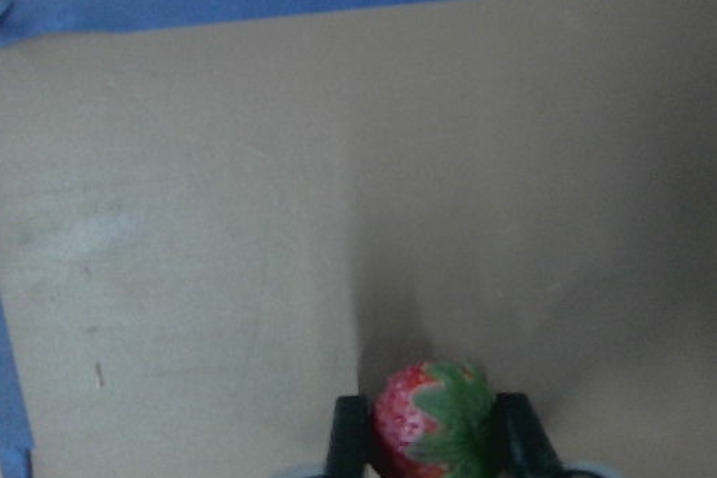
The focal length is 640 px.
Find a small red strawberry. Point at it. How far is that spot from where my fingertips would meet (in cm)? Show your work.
Where the fingertips would meet: pixel (431, 436), depth ≈ 16.0 cm
Small red strawberry: pixel (431, 450), depth ≈ 13.9 cm
Forward = object depth - fingertip depth = 13.9 - 16.0 = -2.1 cm
Right of the fingertips ≈ -0.2 cm
Down from the fingertips ≈ -0.4 cm
Total distance = sqrt(forward^2 + right^2 + down^2) = sqrt((-2.1)^2 + (-0.2)^2 + (-0.4)^2) = 2.1 cm
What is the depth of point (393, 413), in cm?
14.4
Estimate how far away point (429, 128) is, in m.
0.146
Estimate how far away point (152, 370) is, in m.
0.159
